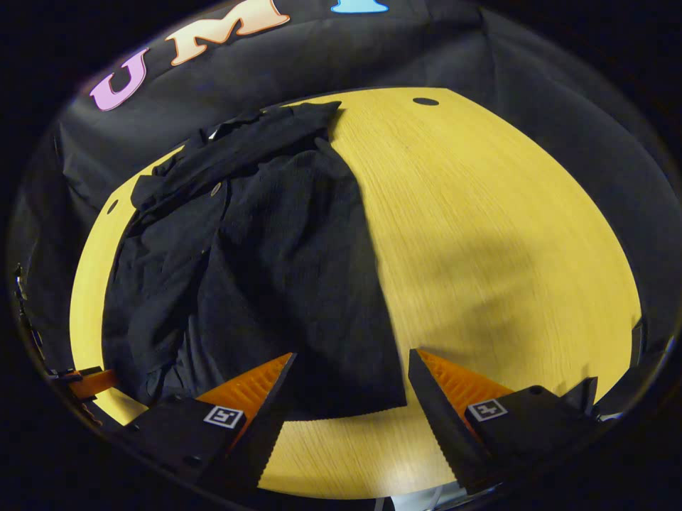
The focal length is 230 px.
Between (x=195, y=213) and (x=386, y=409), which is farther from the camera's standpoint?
(x=195, y=213)

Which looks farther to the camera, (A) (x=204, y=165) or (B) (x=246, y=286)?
(A) (x=204, y=165)

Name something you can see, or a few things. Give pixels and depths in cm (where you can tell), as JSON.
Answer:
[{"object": "black booth wall", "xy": [322, 57]}, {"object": "shirt", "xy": [279, 270], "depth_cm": 19.7}]

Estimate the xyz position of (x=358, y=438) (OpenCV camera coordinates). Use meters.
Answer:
(0.013, 0.152, 0.121)

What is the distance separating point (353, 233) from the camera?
20.8cm

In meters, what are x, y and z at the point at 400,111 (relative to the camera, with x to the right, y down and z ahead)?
(0.104, -0.299, 0.339)

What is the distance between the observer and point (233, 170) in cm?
28.1

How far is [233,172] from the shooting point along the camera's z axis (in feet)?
0.92

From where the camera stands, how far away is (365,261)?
0.19 meters

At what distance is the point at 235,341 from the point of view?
0.16 meters

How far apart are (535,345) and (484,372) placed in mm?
55

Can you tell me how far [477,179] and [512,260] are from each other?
0.12 meters

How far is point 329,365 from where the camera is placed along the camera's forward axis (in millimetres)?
152

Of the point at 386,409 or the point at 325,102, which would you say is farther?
the point at 325,102

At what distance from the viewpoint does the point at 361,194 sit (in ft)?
0.76

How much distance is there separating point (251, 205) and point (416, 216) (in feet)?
0.53

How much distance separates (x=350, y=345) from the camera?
0.16m

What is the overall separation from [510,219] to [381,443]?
0.25 meters
